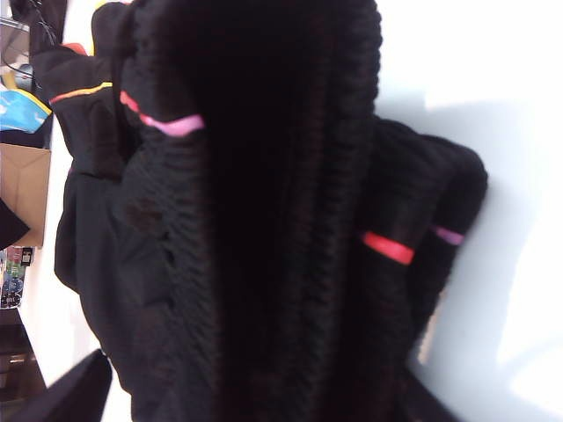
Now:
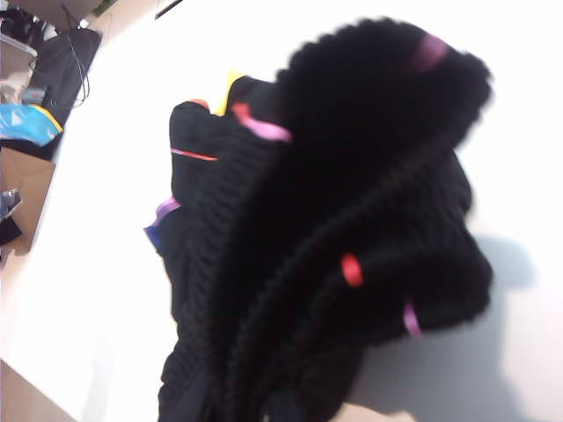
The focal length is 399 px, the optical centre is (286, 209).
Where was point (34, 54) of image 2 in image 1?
[27, 29]
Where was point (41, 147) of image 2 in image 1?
[32, 134]
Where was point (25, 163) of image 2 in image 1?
[18, 154]
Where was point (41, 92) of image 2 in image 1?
[30, 72]
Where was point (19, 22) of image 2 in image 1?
out of view
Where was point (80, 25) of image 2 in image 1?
out of view
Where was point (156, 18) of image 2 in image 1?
out of view
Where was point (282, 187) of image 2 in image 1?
moved
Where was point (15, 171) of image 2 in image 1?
[9, 165]
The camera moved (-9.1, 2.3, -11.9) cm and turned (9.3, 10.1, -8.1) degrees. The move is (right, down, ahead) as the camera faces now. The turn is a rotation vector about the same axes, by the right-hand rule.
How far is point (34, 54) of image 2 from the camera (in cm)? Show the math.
Match in image 1: (27, 29)
Lens distortion: small
With the camera's turn undone = (27, 29) rotated by (-9.3, -10.1, 8.1) degrees = (-36, 43)
Disparity in x = -36 - 34 = -70 px
Pixels from centre = -36 - 286 = -322 px
Depth = (focal length * move right - pixels from centre * move ahead) / disparity = (399 * (-9.1) - (-322) * (-11.9)) / (-70) = (-3630.9 - 3831.8) / (-70) = -7462.7 / (-70) = 106.6 cm
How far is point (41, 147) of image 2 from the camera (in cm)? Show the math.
Match in image 1: (32, 134)
Lens distortion: small
With the camera's turn undone = (32, 134) rotated by (-9.3, -10.1, 8.1) degrees = (-61, 150)
Disparity in x = -61 - 41 = -102 px
Pixels from centre = -61 - 286 = -347 px
Depth = (focal length * move right - pixels from centre * move ahead) / disparity = (399 * (-9.1) - (-347) * (-11.9)) / (-102) = (-3630.9 - 4129.3) / (-102) = -7760.2 / (-102) = 76.1 cm
